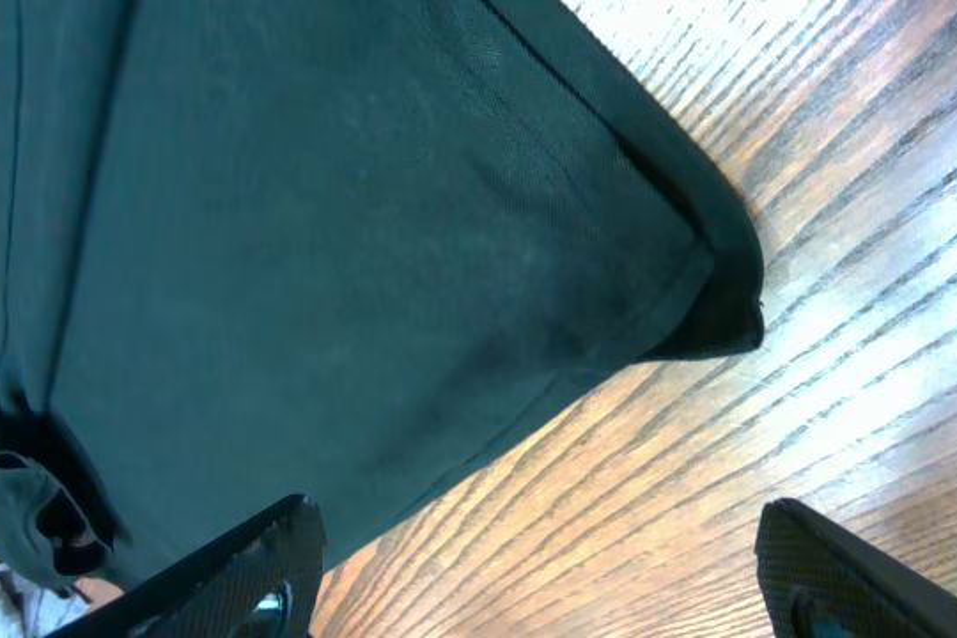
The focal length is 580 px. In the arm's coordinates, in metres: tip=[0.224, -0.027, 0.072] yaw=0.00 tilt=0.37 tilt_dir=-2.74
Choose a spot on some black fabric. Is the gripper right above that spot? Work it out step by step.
Black fabric: at (357, 218)
Where the gripper would land: (637, 302)
Error right in the picture ~ -0.093 m
Error up in the picture ~ 0.008 m
Picture right, in the arm's axes = (cos(yaw), sin(yaw)) = (cos(0.00), sin(0.00)) = (1.000, 0.000)
Picture up, in the arm's axes = (-sin(yaw), cos(yaw)) = (0.000, 1.000)
Move = error right * picture right + error up * picture up = -0.093 * (1.000, 0.000) + 0.008 * (0.000, 1.000) = (-0.093, 0.008) m
New position = tip + move = (0.224, -0.027) + (-0.093, 0.008) = (0.131, -0.019) m
Distance to move = sqrt((-0.093)**2 + 0.008**2) = 0.093 m
Lined up (within 0.02 m)? 0.093 >= 0.02, so no
